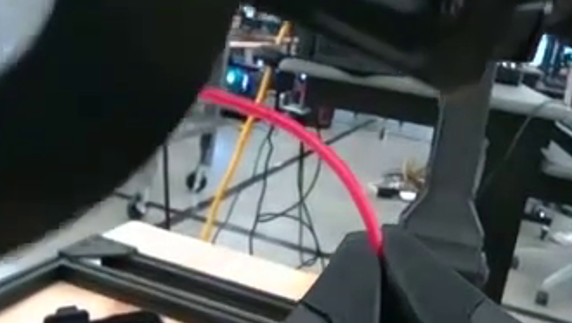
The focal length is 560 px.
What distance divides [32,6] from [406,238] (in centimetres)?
6.7

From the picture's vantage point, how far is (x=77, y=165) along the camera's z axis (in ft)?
0.214

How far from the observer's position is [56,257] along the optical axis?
0.611 metres

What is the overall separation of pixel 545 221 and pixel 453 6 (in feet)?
11.280

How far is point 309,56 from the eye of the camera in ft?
2.955

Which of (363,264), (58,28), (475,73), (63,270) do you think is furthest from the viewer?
(63,270)

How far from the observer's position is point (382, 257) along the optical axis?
3.51 inches

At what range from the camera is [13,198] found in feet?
0.208

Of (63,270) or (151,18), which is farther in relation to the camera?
(63,270)

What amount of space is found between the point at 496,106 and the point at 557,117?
8.8 cm

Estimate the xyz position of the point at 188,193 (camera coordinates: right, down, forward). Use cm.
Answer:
(-52.0, 17.2, 307.2)

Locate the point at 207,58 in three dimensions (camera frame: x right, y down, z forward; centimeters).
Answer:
(-0.9, -1.2, 6.7)

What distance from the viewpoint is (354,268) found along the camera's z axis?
8.4cm

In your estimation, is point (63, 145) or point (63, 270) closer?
point (63, 145)

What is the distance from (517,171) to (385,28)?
2.613ft

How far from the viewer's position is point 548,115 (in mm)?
795

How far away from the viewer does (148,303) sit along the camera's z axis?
56.9cm

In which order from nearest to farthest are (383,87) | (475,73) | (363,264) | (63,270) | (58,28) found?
(58,28)
(363,264)
(475,73)
(63,270)
(383,87)

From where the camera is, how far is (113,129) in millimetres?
65

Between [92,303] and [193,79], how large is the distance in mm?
548

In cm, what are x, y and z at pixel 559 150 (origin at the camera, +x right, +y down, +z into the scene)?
(44.2, -1.8, 87.7)

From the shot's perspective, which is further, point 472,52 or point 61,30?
point 472,52
